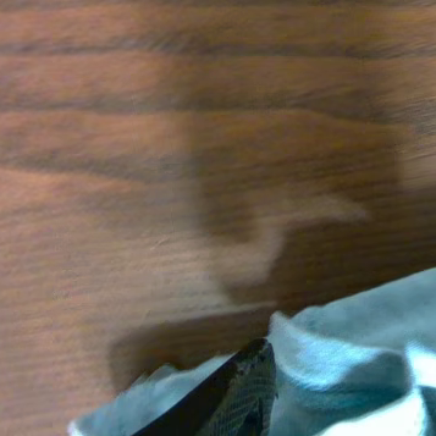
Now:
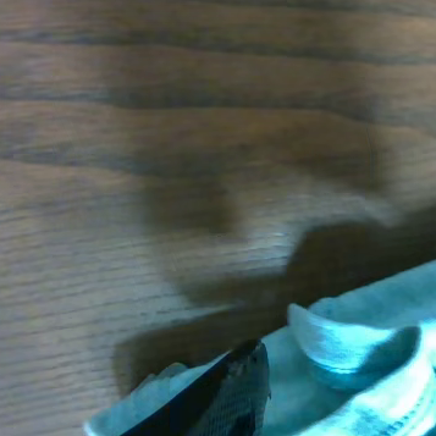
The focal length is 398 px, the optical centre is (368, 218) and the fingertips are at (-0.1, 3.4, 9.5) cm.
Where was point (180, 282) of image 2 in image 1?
[167, 285]
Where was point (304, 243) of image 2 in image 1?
[284, 247]
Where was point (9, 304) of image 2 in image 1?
[9, 304]
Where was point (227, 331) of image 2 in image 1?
[215, 335]
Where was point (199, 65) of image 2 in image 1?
[178, 68]
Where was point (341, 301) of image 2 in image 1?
[324, 311]
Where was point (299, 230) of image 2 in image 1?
[278, 232]
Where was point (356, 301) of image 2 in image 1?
[339, 312]
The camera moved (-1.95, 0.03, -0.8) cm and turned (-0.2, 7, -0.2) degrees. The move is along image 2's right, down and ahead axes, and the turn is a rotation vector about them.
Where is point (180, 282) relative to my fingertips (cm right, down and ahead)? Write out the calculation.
In image 1: (167, 285)
Lens distortion: small
With the camera's turn undone = (167, 285) rotated by (0.2, -7, 0.2) degrees = (102, 288)
Shift in x = 102 − 180 = -78 px
Pixels from centre = 102 − 368 = -266 px
Depth = (focal length × move right − pixels from centre × move ahead) / shift = (398 × (-1.95) − (-266) × (-0.8)) / (-78) = (-776.1 − 212.8) / (-78) = -988.9 / (-78) = 12.7 cm
Right of the camera = (x − centre x) × depth / focal length = (180 − 368) × 12.7 / 398 = -6.0 cm
Down from the camera = (y − centre y) × depth / focal length = (282 − 218) × 12.7 / 398 = 2.0 cm
Offset = (right, down, depth) − fingertips = (-6.0, 2.0, 12.7) − (-0.1, 3.4, 9.5) = (-5.9, -1.4, 3.2) cm
Would the fingertips close on that exact spot? no
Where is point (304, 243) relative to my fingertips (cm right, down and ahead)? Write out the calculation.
In image 1: (284, 247)
Lens distortion: small
With the camera's turn undone = (284, 247) rotated by (0.2, -7, 0.2) degrees = (232, 246)
Shift in x = 232 − 304 = -72 px
Pixels from centre = 232 − 368 = -136 px
Depth = (focal length × move right − pixels from centre × move ahead) / shift = (398 × (-1.95) − (-136) × (-0.8)) / (-72) = (-776.1 − 108.8) / (-72) = -884.9 / (-72) = 12.3 cm
Right of the camera = (x − centre x) × depth / focal length = (304 − 368) × 12.3 / 398 = -2.0 cm
Down from the camera = (y − centre y) × depth / focal length = (243 − 218) × 12.3 / 398 = 0.8 cm
Offset = (right, down, depth) − fingertips = (-2.0, 0.8, 12.3) − (-0.1, 3.4, 9.5) = (-1.9, -2.6, 2.8) cm
Would the fingertips close on that exact spot? no
